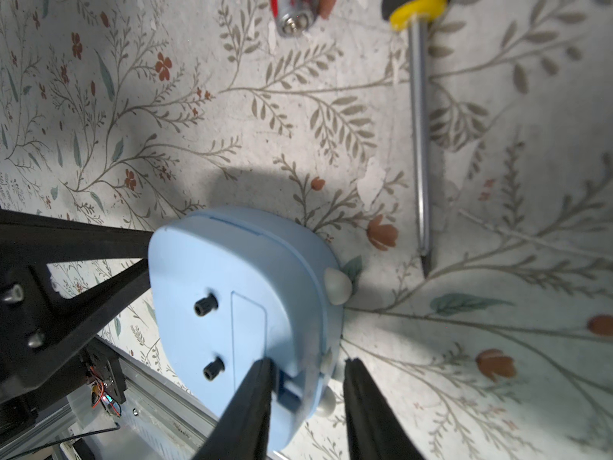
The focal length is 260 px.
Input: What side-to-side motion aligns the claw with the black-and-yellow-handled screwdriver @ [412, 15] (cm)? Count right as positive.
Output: 2.6
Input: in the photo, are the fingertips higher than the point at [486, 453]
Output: Yes
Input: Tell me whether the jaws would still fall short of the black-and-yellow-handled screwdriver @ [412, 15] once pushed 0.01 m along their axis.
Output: Yes
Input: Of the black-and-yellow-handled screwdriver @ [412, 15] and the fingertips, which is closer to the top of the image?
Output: The black-and-yellow-handled screwdriver @ [412, 15]
